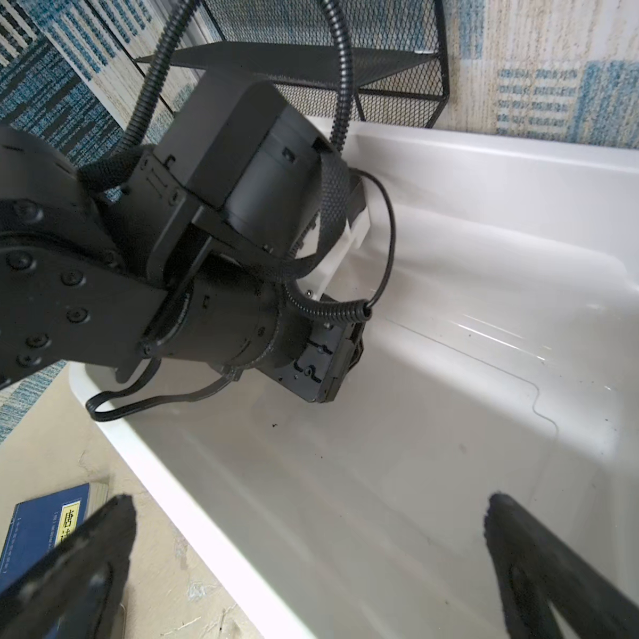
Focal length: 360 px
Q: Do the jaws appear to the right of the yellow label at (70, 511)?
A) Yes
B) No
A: A
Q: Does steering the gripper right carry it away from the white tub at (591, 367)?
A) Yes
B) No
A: B
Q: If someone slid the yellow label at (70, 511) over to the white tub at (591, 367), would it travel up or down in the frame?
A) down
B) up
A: B
